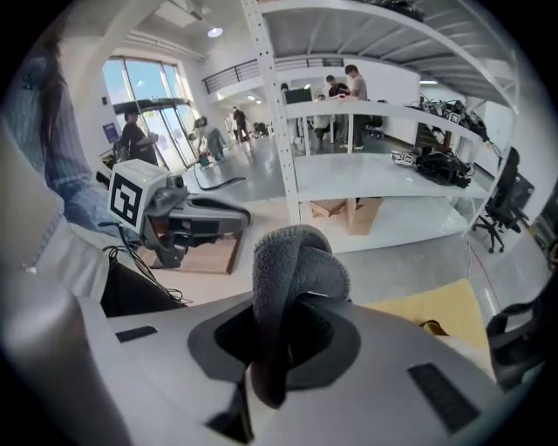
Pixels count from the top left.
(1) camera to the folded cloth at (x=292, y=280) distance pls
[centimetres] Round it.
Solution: 7 centimetres.
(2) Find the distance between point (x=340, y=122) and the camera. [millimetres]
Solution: 2333 millimetres.
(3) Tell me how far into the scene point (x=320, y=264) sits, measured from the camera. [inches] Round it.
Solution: 3 inches.
